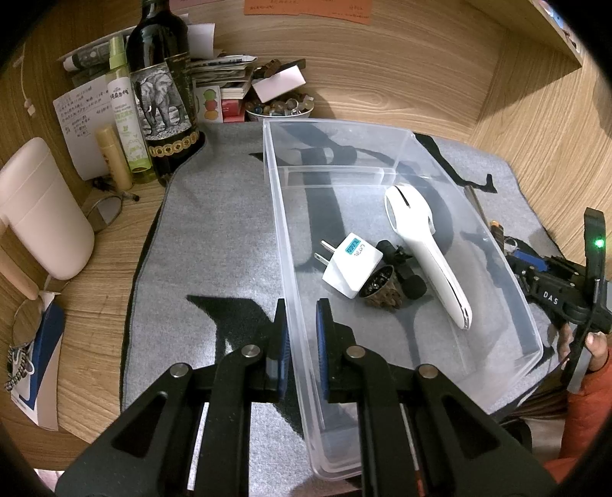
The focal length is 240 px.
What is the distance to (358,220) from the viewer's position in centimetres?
23.2

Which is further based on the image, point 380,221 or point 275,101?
point 275,101

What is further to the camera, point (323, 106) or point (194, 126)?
point (323, 106)

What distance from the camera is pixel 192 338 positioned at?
0.490 feet

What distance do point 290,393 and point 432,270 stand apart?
0.14 m

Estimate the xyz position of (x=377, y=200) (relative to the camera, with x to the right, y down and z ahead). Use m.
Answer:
(0.081, -0.054, 0.256)

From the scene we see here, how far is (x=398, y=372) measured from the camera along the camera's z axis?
71mm

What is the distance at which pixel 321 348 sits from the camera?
0.278ft

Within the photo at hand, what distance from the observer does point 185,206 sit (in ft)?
0.73

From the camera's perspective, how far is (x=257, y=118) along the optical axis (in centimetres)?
29.7

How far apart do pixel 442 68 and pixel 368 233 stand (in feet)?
1.36

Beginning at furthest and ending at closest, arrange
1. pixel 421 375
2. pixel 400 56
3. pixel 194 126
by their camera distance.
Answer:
pixel 400 56, pixel 194 126, pixel 421 375

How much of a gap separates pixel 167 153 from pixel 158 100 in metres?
0.07

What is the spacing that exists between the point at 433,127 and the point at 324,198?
0.39 meters

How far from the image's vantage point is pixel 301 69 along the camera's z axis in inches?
12.60

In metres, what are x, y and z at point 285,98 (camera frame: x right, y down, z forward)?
(-0.031, -0.231, 0.312)

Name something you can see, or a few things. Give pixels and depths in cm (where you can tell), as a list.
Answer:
- clear bin (383, 161)
- white plug adapter (354, 266): 15.3 cm

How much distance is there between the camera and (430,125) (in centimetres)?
42.3
